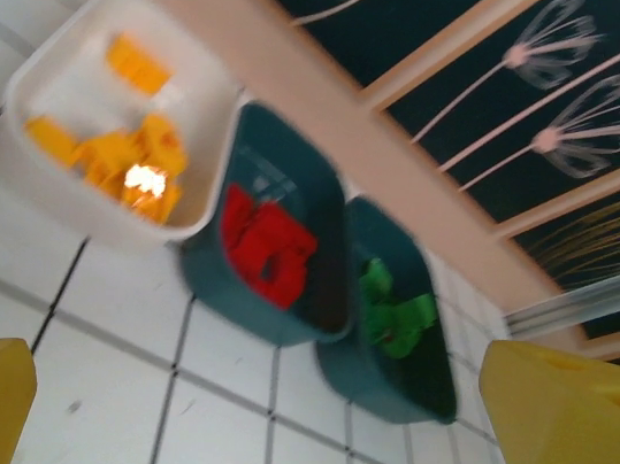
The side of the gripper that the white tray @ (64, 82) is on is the left.
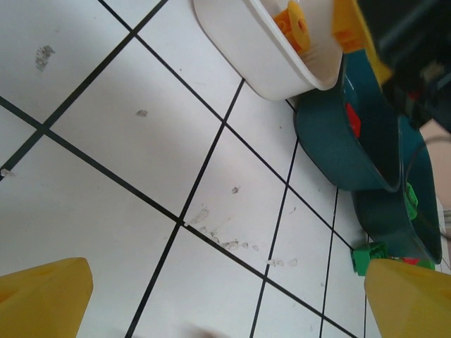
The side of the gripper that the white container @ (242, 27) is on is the right.
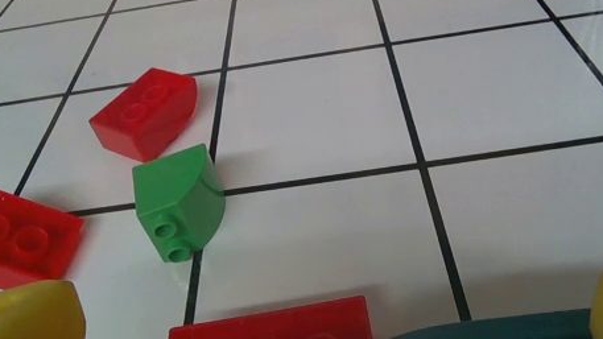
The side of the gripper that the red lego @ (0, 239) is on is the left.
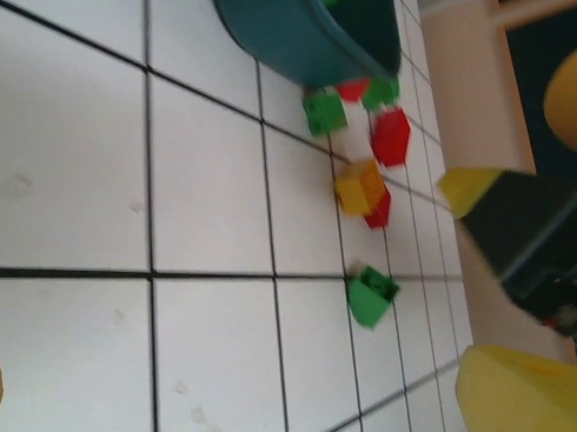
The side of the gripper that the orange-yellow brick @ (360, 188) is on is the right.
